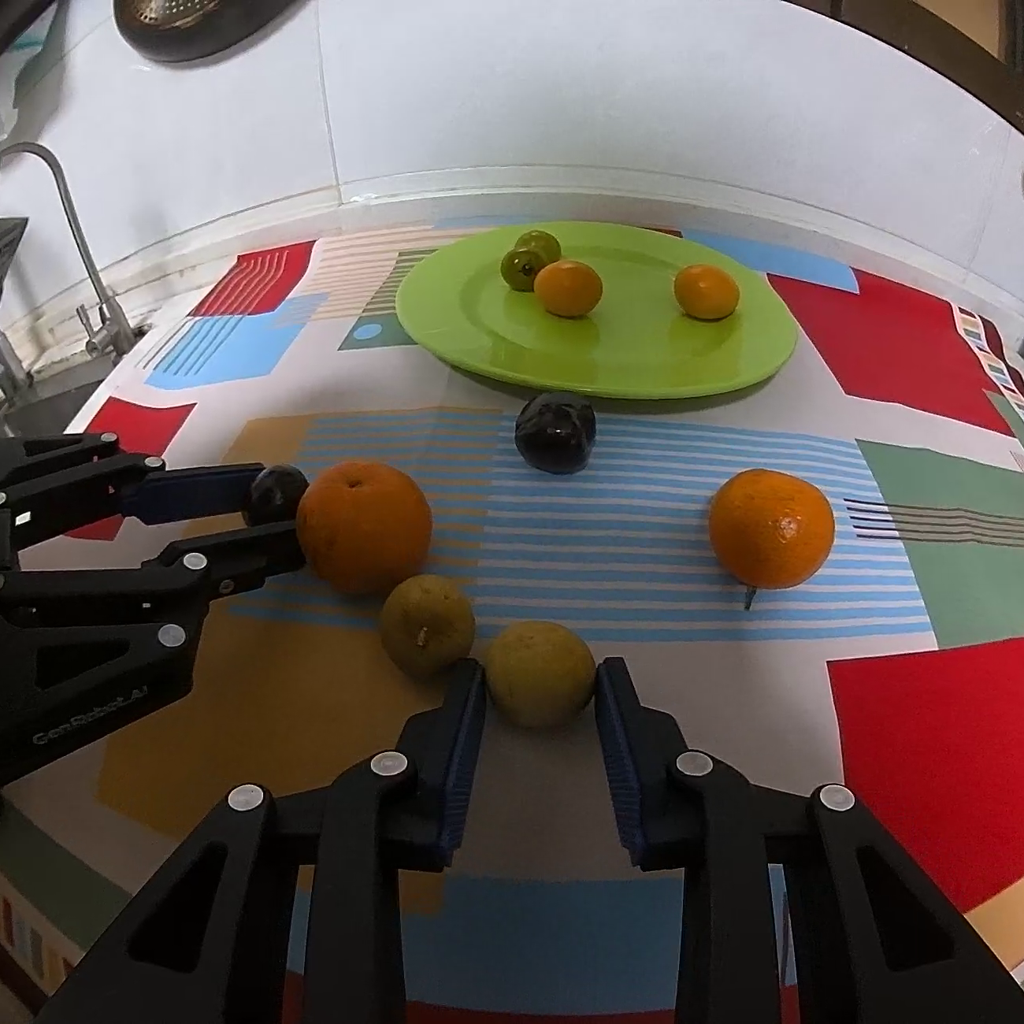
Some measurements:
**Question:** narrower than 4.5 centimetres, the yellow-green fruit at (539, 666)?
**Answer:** yes

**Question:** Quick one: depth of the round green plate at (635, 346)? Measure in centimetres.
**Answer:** 22.3 centimetres

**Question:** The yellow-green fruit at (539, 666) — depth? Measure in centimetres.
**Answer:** 11.0 centimetres

